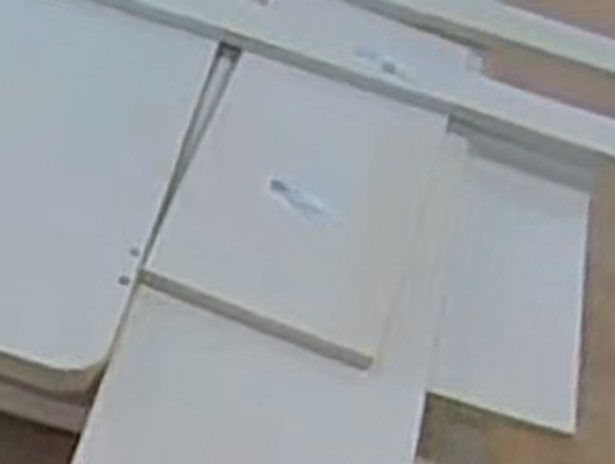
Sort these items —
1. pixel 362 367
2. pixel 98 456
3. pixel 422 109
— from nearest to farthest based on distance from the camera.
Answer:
pixel 98 456, pixel 362 367, pixel 422 109

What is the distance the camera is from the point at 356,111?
132.8cm

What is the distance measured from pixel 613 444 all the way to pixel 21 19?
2.509 ft

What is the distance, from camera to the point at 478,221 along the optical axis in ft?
4.412

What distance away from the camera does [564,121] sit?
138.0 centimetres

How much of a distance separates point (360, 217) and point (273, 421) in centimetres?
23.9

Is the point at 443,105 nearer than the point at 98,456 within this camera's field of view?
No

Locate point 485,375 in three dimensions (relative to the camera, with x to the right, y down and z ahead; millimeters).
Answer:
(157, 127, 1247)

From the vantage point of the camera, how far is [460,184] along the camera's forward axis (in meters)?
1.349

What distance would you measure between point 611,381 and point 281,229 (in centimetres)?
47.0

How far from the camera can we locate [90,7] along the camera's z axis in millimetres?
1354

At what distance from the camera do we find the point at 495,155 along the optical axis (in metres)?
1.374

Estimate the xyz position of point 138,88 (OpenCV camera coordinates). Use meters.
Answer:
(-0.173, -0.147, 1.404)

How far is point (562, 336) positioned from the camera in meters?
1.273

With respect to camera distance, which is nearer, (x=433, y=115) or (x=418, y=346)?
(x=418, y=346)

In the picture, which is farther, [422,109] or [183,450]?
[422,109]

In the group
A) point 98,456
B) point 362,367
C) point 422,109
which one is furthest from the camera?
point 422,109

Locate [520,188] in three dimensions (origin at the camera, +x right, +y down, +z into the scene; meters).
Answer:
(0.208, -0.043, 1.380)

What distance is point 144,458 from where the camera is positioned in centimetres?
108.2

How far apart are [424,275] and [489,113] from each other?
0.595 feet

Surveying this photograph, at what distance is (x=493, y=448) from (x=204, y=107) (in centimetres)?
47.5

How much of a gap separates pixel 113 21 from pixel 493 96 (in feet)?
1.247

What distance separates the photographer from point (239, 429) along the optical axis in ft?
3.735
